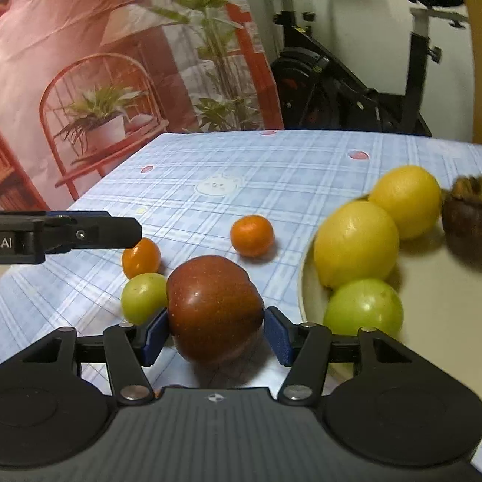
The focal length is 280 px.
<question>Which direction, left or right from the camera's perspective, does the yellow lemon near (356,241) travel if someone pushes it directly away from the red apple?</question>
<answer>Right</answer>
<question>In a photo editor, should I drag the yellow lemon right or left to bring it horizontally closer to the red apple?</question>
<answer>Left</answer>
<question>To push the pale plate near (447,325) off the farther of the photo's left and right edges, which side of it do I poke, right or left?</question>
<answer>Right</answer>
